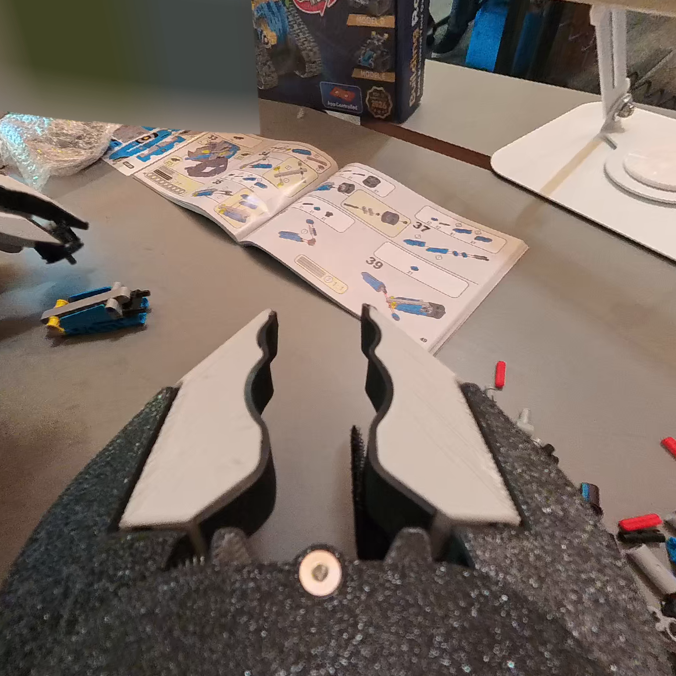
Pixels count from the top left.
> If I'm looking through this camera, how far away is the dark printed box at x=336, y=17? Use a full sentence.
The picture puts the dark printed box at x=336, y=17 at a depth of 33.6 centimetres.
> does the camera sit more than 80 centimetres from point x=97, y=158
no
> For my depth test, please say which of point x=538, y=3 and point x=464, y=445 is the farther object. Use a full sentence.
Of the pair point x=538, y=3 and point x=464, y=445, the one farther out is point x=538, y=3.
